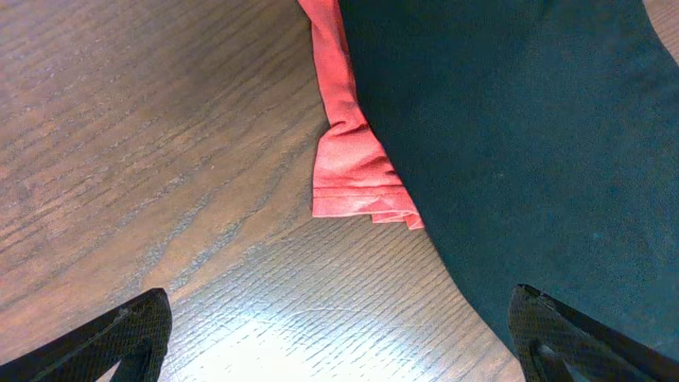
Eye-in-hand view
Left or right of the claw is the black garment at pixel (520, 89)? right
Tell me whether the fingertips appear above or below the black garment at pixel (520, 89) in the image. below
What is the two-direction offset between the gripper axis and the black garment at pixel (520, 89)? right: 128 millimetres and up: 35 millimetres
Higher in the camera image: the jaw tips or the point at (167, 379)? the jaw tips
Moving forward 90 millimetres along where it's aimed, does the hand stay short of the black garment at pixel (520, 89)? yes
